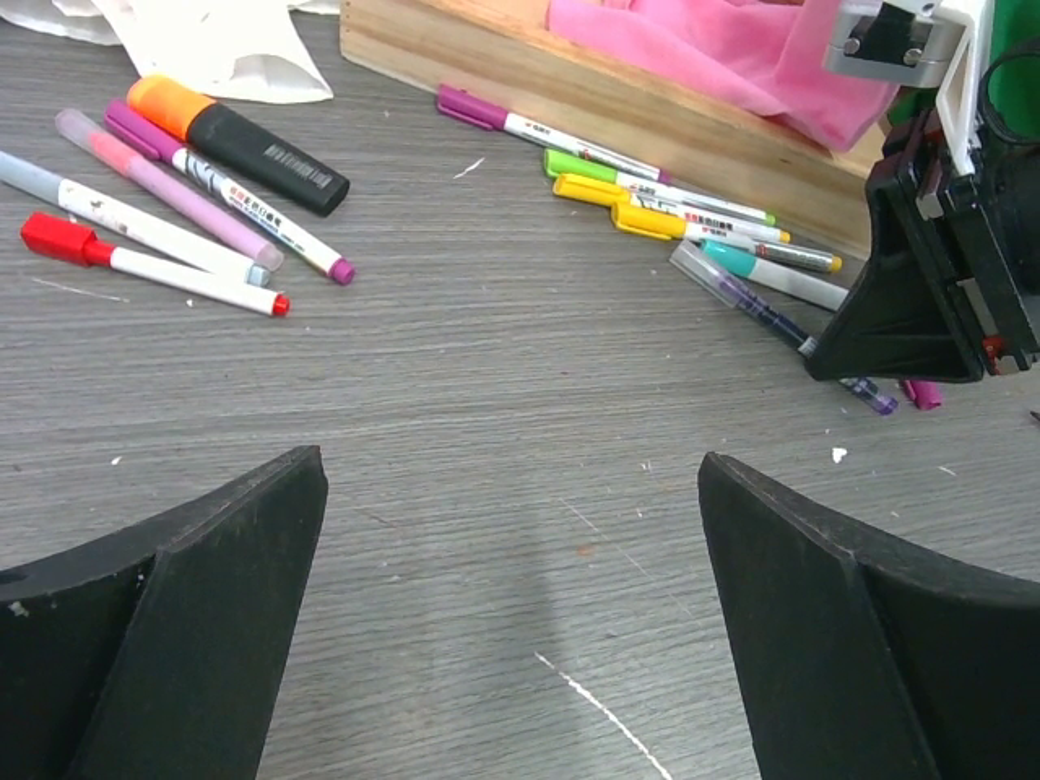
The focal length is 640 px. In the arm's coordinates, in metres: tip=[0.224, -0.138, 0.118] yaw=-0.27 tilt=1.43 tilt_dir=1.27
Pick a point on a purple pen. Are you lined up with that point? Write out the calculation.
Purple pen: at (457, 104)
Where the gripper would land if lowered vertically: (441, 579)
Gap right in the image ≈ -0.013 m (measured in the arm's xy plane; from this camera angle, the point appears right of the landing spot)
Gap up in the image ≈ 0.258 m
Image right, in the arm's axes = (cos(yaw), sin(yaw)) = (cos(-0.27), sin(-0.27)) = (0.964, -0.267)
Image up, in the arm's axes = (-sin(yaw), cos(yaw)) = (0.267, 0.964)
Move = gap right * image right + gap up * image up = -0.013 * (0.964, -0.267) + 0.258 * (0.267, 0.964) = (0.056, 0.252) m
Goal = tip + move = (0.224, -0.138) + (0.056, 0.252) = (0.280, 0.114) m
Distance to move = sqrt(0.056^2 + 0.252^2) = 0.258 m
Lined up (within 0.02 m)? 0.258 >= 0.02, so no
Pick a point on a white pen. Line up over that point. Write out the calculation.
White pen: at (26, 177)
Where the gripper would land if lowered vertically: (441, 579)
Gap right in the image ≈ -0.190 m
Gap up in the image ≈ 0.151 m
Image right, in the arm's axes = (cos(yaw), sin(yaw)) = (cos(-0.27), sin(-0.27)) = (0.964, -0.267)
Image up, in the arm's axes = (-sin(yaw), cos(yaw)) = (0.267, 0.964)
Move = gap right * image right + gap up * image up = -0.190 * (0.964, -0.267) + 0.151 * (0.267, 0.964) = (-0.143, 0.196) m
Goal = tip + move = (0.224, -0.138) + (-0.143, 0.196) = (0.081, 0.058) m
Distance to move = sqrt((-0.143)^2 + 0.196^2) = 0.243 m
Lined up to begin with (within 0.02 m)? 0.243 >= 0.02, so no
